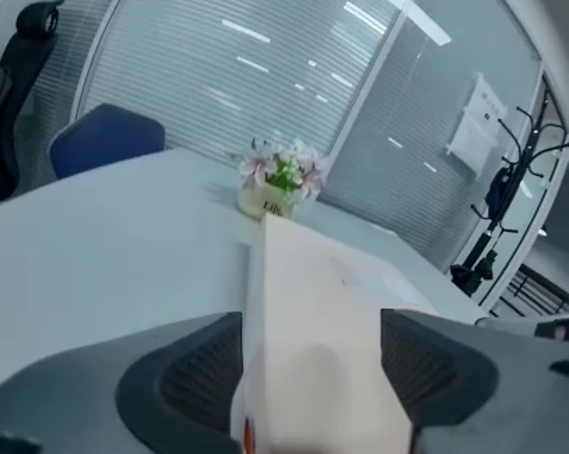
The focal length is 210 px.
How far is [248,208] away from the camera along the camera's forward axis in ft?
1.348

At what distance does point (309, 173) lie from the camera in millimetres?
361

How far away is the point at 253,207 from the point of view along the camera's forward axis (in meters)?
0.409

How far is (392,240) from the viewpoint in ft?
2.509

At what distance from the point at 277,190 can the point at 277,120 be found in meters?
0.454

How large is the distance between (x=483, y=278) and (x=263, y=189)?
3.298ft

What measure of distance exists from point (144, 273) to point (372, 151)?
854mm

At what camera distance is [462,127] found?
0.727 meters

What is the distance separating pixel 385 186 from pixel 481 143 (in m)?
0.631

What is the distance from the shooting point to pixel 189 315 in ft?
0.584

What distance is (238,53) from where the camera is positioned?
1.940ft

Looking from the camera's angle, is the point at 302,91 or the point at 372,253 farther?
the point at 302,91

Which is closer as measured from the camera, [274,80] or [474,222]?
[274,80]

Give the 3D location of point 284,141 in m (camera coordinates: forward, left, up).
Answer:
(0.749, 0.004, 0.321)

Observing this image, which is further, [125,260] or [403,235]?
[403,235]

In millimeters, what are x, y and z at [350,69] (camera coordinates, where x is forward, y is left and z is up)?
(635, -239, 599)

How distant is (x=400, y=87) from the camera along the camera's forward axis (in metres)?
0.663

